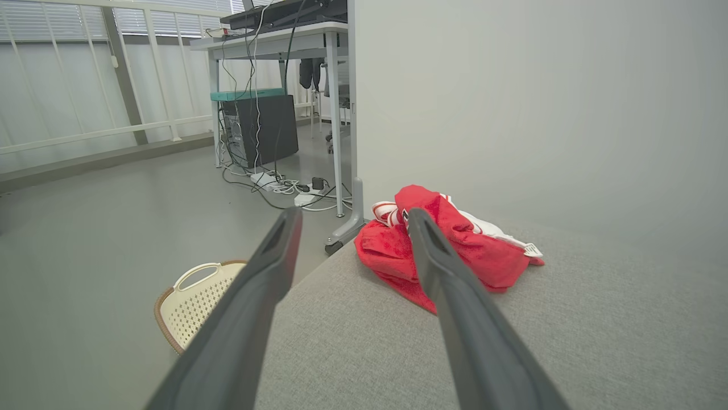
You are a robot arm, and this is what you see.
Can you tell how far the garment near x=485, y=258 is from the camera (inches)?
10.4 inches from the camera.
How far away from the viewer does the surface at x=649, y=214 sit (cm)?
I'd estimate 58.7 centimetres.
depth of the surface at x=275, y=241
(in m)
It's about 0.085 metres away.
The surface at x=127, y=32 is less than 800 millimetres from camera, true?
No
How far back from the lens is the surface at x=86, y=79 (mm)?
Roughly 1869 millimetres.
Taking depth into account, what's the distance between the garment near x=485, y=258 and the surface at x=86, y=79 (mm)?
Best guess: 2779 millimetres.
